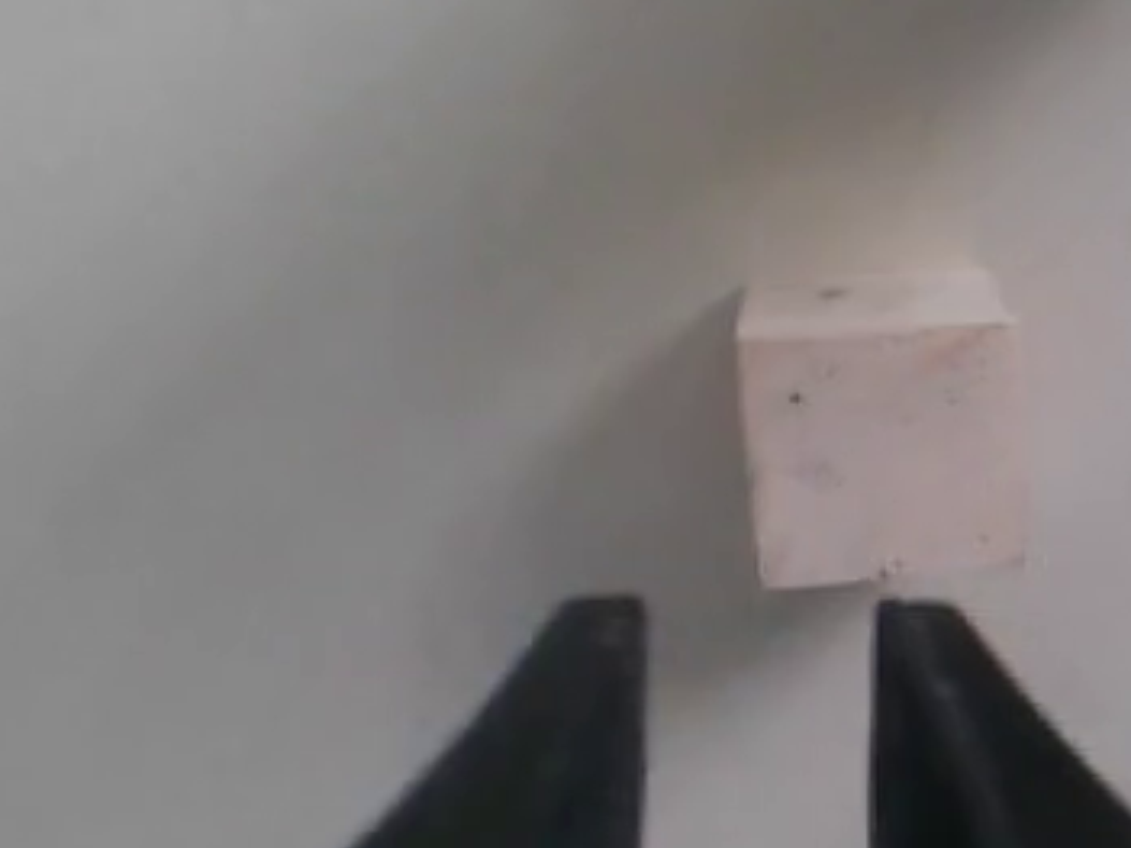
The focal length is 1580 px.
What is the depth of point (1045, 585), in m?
0.27
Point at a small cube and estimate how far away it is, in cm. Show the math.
Location: (884, 427)
Opposite edges: (871, 280), (893, 579)
Size in the image = √((893 − 871)² + (579 − 280)²) = 300 px
Actual size ≈ 4.7 cm
Depth = focal length × actual size ÷ size in the image = 1580 × 4.7 ÷ 300 = 24.8 cm
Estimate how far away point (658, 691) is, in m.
0.28
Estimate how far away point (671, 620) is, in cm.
27.8
